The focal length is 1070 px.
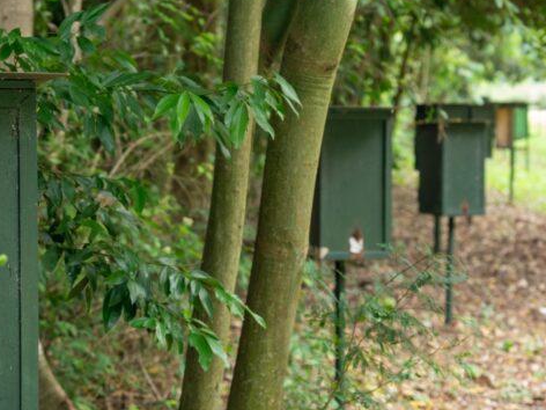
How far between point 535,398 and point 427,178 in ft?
8.45

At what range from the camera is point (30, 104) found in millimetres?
2838

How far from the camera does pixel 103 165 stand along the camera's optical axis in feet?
21.3

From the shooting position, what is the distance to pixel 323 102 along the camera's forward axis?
12.9ft

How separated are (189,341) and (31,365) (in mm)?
479

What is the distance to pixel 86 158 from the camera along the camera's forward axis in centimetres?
556

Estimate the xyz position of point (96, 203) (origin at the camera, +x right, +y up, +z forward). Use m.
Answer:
(-0.57, 0.01, 3.43)

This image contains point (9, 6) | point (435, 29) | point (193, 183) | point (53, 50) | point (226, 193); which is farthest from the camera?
point (435, 29)

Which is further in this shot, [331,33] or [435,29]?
[435,29]

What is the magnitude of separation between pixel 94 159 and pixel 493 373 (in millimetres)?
3569

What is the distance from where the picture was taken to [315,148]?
3942 millimetres

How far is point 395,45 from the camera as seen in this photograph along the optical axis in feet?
49.8

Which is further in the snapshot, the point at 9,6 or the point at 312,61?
the point at 9,6

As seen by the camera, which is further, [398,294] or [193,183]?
[398,294]

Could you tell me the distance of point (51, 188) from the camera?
11.3 feet

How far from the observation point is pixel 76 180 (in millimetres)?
3564

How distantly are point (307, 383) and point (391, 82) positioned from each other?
5.61 m

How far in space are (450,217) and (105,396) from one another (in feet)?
13.2

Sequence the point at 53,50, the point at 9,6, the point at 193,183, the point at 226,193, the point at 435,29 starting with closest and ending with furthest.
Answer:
the point at 53,50
the point at 226,193
the point at 9,6
the point at 193,183
the point at 435,29

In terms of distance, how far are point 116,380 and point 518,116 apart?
12.7m

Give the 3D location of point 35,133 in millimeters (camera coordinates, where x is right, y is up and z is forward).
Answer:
(-646, 193, 2877)

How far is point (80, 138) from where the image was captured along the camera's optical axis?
5.55m

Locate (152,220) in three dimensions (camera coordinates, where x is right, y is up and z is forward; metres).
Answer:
(-0.70, -0.09, 6.18)
